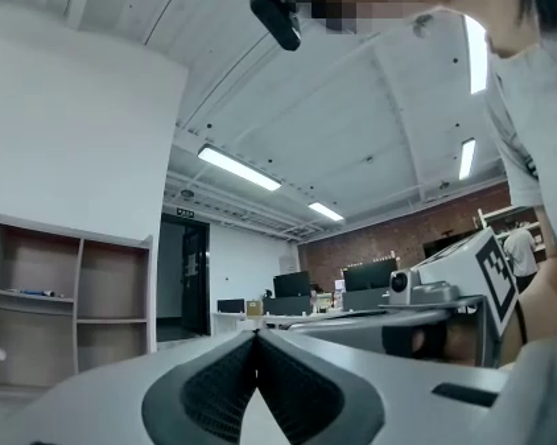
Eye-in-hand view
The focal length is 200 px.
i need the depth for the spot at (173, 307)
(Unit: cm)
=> That's 332.9 cm.
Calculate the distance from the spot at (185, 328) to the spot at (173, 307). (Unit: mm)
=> Roughly 513 mm in a straight line.
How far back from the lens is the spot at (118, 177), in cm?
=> That's 75.9 cm.
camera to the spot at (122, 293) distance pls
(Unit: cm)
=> 61.8 cm.
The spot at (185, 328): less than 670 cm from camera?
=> Yes.
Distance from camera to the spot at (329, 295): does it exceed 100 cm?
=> Yes.
